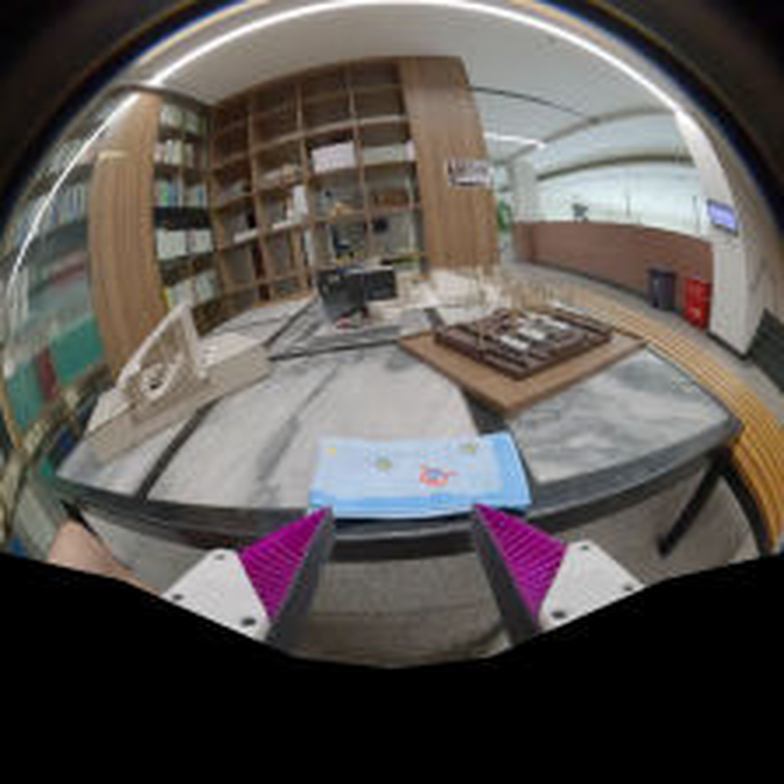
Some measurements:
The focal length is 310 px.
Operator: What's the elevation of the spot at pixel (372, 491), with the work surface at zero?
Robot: 17 millimetres
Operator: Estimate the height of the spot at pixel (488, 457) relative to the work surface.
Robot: 19 millimetres
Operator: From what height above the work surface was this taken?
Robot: 272 millimetres
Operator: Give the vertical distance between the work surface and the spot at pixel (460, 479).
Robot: 15 millimetres
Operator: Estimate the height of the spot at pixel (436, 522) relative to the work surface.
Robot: 0 millimetres
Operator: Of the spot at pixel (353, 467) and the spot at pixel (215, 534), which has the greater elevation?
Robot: the spot at pixel (353, 467)
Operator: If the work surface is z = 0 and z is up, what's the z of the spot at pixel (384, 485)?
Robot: 16 millimetres
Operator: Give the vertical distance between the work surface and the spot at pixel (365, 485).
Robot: 19 millimetres
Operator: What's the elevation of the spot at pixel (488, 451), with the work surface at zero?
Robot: 20 millimetres
